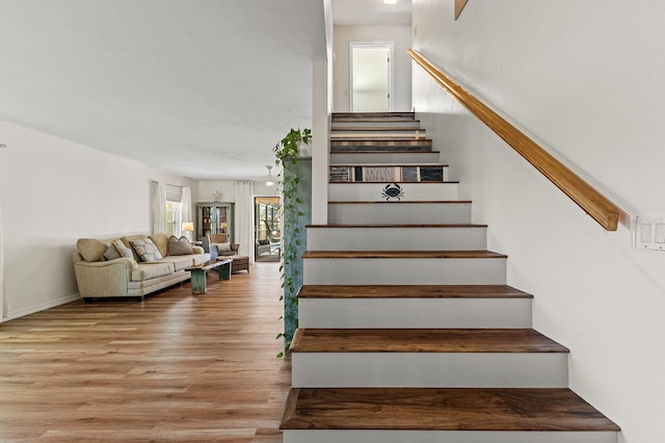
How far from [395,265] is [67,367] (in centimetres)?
282

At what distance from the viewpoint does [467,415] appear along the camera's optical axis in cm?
139

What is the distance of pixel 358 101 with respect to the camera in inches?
322

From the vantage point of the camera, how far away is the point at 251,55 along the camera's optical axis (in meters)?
2.83

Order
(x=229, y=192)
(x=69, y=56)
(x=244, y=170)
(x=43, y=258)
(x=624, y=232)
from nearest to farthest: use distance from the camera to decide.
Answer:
(x=624, y=232) < (x=69, y=56) < (x=43, y=258) < (x=244, y=170) < (x=229, y=192)

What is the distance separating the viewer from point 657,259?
110cm

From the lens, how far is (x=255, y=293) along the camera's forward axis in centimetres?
617

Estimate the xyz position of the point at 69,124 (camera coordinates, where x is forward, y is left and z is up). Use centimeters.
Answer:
(465, 331, 122)

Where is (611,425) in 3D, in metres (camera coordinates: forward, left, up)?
(1.29, -0.97, -0.71)

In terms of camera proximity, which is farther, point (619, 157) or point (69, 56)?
point (69, 56)

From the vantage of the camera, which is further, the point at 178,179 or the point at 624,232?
the point at 178,179

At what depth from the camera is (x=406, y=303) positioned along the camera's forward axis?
1900 mm

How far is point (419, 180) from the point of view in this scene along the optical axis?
3.27 metres

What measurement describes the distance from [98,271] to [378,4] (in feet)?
20.8

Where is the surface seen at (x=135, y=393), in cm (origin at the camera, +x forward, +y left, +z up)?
(253, 134, -117)

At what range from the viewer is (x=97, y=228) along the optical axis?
632 cm

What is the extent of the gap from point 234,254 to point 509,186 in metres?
8.71

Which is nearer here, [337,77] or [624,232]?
[624,232]

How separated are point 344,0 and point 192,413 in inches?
259

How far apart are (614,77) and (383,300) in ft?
4.26

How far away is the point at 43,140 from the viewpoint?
513 centimetres

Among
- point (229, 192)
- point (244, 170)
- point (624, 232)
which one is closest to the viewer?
point (624, 232)

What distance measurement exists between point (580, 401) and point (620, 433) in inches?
7.2
